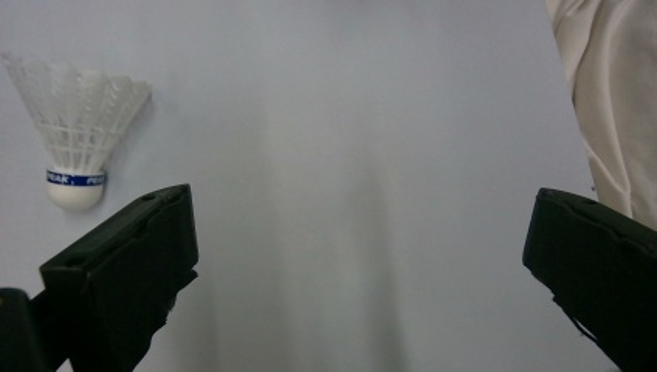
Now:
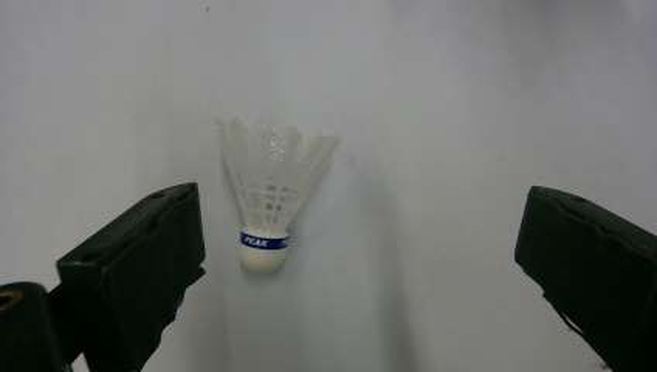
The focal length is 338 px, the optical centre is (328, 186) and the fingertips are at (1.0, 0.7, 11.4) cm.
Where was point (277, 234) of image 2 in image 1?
[90, 172]
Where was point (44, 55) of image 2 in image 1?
out of view
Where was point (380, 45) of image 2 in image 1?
out of view
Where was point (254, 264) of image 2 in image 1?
[66, 200]
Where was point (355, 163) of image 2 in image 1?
[175, 110]
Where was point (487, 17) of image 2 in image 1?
out of view
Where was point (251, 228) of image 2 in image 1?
[59, 166]
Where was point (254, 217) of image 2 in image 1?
[62, 155]
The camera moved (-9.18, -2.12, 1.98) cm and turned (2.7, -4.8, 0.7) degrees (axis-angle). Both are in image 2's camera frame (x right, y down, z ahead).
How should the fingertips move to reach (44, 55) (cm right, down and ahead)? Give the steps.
Same point in image 1: out of view, so can't triangulate
Estimated depth ≈ 23.5 cm
Right of the camera ≈ -20.0 cm
Down from the camera ≈ -9.2 cm
From the fingertips = (right, down, depth) − fingertips = (-20.0, -9.2, 23.5) − (1.0, 0.7, 11.4) = (-21.0, -9.9, 12.1) cm
Would the fingertips close on that exact spot? no
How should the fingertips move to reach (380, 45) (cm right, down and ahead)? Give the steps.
Same point in image 1: out of view, so can't triangulate
Estimated depth ≈ 20.6 cm
Right of the camera = (x − centre x) × depth ÷ focal length = (380 − 328) × 20.6 ÷ 338 = 3.2 cm
Down from the camera = (y − centre y) × depth ÷ focal length = (45 − 186) × 20.6 ÷ 338 = -8.6 cm
From the fingertips = (right, down, depth) − fingertips = (3.2, -8.6, 20.6) − (1.0, 0.7, 11.4) = (2.2, -9.3, 9.2) cm
Would the fingertips close on that exact spot? no
